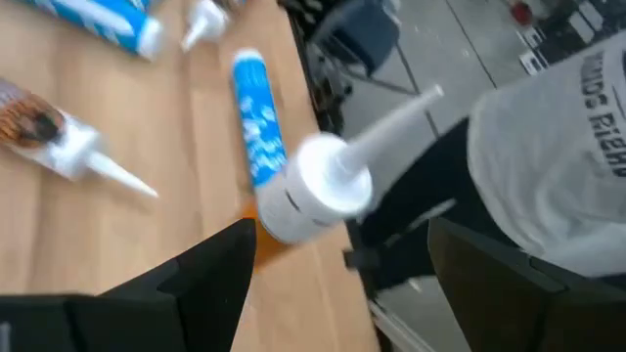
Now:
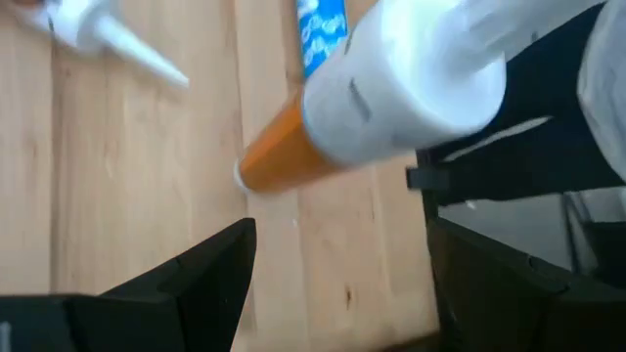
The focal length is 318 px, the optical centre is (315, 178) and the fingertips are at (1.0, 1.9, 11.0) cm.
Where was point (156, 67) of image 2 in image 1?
[132, 186]
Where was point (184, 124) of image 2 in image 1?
[153, 229]
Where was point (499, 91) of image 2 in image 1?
[368, 188]
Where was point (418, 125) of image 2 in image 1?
[324, 212]
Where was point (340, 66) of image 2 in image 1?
[280, 182]
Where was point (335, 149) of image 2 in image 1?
[281, 232]
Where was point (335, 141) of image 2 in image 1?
[280, 227]
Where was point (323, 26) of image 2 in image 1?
[264, 146]
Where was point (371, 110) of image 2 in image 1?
[298, 206]
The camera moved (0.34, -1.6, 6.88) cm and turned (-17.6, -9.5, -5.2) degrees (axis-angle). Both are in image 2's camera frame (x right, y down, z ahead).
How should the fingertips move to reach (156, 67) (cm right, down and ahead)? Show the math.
Same point in image 1: (132, 186)
Lens distortion: small
With the camera's turn undone = (132, 186) rotated by (17.6, 9.5, 5.2) degrees = (195, 75)
Parallax in x = 195 - 156 = 39 px
Pixels from centre = 195 - 315 = -120 px
Depth = (focal length * move right - pixels from centre * move ahead) / parallax = (318 * 0.34 - (-120) * 6.88) / 39 = (108.12 - (-825.6)) / 39 = 933.72 / 39 = 23.9 cm
Right of the camera ≈ -12.1 cm
Down from the camera ≈ -8.4 cm
From the fingertips = (right, down, depth) - fingertips = (-12.1, -8.4, 23.9) - (1.0, 1.9, 11.0) = (-13.1, -10.3, 12.9) cm
Between the fingers? no
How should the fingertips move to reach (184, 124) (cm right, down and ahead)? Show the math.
Same point in image 1: (153, 229)
Lens distortion: small
With the camera's turn undone = (153, 229) rotated by (17.6, 9.5, 5.2) degrees = (215, 119)
Parallax in x = 215 - 184 = 31 px
Pixels from centre = 215 - 315 = -100 px
Depth = (focal length * move right - pixels from centre * move ahead) / parallax = (318 * 0.34 - (-100) * 6.88) / 31 = (108.12 - (-688)) / 31 = 796.12 / 31 = 25.7 cm
Right of the camera = (x - centre x) * depth / focal length = (184 - 315) * 25.7 / 318 = -10.6 cm
Down from the camera = (y - centre y) * depth / focal length = (124 - 178) * 25.7 / 318 = -4.4 cm
From the fingertips = (right, down, depth) - fingertips = (-10.6, -4.4, 25.7) - (1.0, 1.9, 11.0) = (-11.6, -6.3, 14.7) cm
Between the fingers? no
